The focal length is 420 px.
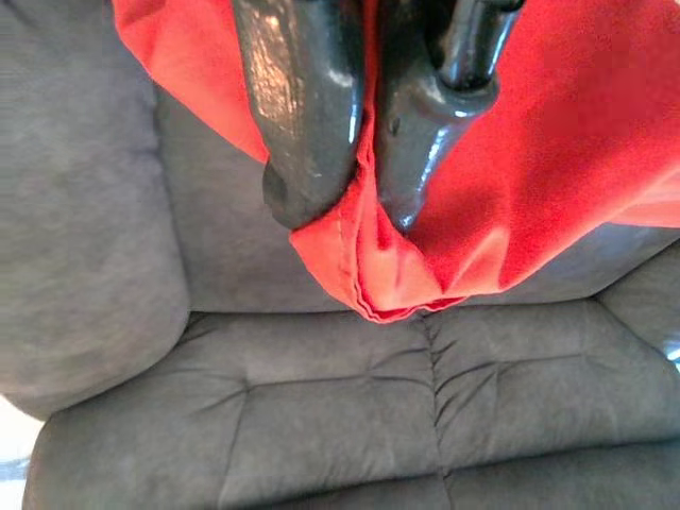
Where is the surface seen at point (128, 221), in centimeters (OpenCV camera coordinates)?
(-23.6, -3.3, 45.7)

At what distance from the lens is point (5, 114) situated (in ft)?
1.017

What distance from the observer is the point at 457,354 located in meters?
0.914

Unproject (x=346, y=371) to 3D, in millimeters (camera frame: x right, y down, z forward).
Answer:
(7, 236, 830)

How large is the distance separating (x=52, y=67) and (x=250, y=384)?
60.0 cm

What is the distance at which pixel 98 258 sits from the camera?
46.0cm

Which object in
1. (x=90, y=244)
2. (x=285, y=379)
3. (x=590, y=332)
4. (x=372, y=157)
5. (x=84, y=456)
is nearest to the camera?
(x=372, y=157)

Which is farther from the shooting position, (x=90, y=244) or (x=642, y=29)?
(x=90, y=244)

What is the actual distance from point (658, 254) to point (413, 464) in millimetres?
690

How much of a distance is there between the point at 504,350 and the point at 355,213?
0.959 metres

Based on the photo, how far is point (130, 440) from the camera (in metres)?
0.665

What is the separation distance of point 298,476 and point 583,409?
0.641 meters

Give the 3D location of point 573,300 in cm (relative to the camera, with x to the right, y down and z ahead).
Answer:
(55.4, 11.6, 100.6)

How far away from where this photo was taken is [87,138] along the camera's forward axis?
36.1 centimetres

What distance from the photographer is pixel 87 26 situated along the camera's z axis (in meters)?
0.327

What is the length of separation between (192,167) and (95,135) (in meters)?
0.133

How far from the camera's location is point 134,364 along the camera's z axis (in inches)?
26.97

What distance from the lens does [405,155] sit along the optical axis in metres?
0.062

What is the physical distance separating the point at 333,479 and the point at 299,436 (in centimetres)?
10.4

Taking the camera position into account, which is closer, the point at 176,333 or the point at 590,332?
the point at 176,333

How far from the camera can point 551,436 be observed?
90.1 centimetres

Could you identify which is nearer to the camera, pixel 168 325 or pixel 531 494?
pixel 168 325

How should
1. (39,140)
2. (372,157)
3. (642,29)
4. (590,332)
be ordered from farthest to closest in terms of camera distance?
(590,332) → (39,140) → (642,29) → (372,157)
